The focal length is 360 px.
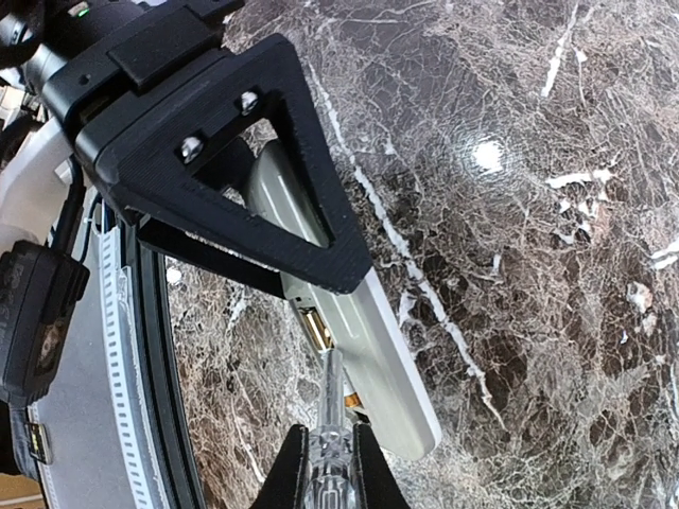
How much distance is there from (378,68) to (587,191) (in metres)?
0.158

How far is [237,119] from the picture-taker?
0.300ft

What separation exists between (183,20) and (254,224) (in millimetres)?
61

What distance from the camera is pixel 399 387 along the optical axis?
0.117 metres

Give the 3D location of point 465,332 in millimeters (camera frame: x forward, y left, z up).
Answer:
(180, -72, -41)

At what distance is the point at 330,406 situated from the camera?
96 millimetres

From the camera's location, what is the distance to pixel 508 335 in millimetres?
169

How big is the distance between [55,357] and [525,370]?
0.210 metres

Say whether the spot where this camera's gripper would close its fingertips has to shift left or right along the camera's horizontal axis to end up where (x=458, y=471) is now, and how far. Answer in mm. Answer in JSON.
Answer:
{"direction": "right", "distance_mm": 71}

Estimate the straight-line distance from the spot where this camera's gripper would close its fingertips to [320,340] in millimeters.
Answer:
47

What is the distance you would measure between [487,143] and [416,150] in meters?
0.043

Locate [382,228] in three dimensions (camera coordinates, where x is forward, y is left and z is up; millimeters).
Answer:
(212, -31, 16)

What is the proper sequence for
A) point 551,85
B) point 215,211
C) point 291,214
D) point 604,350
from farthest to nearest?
point 551,85, point 604,350, point 291,214, point 215,211

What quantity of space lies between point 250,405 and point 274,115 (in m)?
0.205

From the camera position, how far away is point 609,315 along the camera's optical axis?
0.473ft

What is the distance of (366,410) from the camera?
12.3 cm

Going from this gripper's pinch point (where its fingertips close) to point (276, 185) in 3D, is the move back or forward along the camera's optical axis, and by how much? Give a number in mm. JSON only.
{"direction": "forward", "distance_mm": 21}

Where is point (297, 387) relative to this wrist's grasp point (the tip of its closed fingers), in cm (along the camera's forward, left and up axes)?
(13.0, 2.1, -3.3)

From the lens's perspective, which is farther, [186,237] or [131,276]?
[131,276]

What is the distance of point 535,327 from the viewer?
0.534 ft

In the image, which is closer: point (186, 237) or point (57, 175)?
point (57, 175)

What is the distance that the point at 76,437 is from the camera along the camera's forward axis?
0.370 meters

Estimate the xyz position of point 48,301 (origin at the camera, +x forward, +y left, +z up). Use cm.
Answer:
(8.7, 8.5, -1.4)

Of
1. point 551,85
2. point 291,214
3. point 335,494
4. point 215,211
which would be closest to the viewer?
point 335,494

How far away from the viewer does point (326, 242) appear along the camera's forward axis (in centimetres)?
11.2

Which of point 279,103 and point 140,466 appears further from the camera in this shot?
point 140,466

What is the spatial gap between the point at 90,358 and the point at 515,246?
1.452ft
